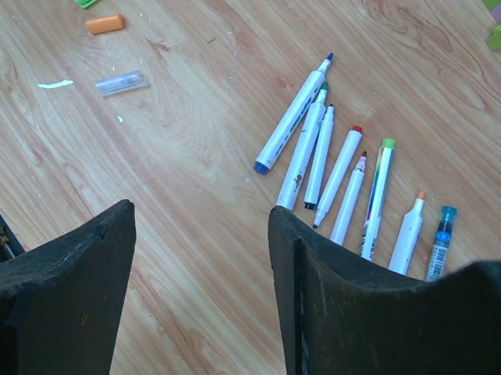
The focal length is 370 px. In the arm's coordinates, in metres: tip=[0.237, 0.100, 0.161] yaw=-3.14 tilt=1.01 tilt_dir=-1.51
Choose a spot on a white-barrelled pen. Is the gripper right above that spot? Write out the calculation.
White-barrelled pen: at (328, 122)
Where the gripper would land: (226, 214)
Error right in the image ≈ 0.081 m
Error up in the image ≈ 0.071 m
Image right, in the arm's axes = (cos(yaw), sin(yaw)) = (cos(-3.14), sin(-3.14)) = (-1.000, -0.002)
Image up, in the arm's axes = (-sin(yaw), cos(yaw)) = (0.002, -1.000)
Move = error right × image right + error up × image up = 0.081 × (-1.000, -0.002) + 0.071 × (0.002, -1.000) = (-0.081, -0.071) m
New position = tip + move = (0.237, 0.100) + (-0.081, -0.071) = (0.156, 0.029) m
Distance to move = √((-0.081)² + (-0.071)²) = 0.108 m
Lined up (within 0.02 m)? 0.108 ≥ 0.02, so no
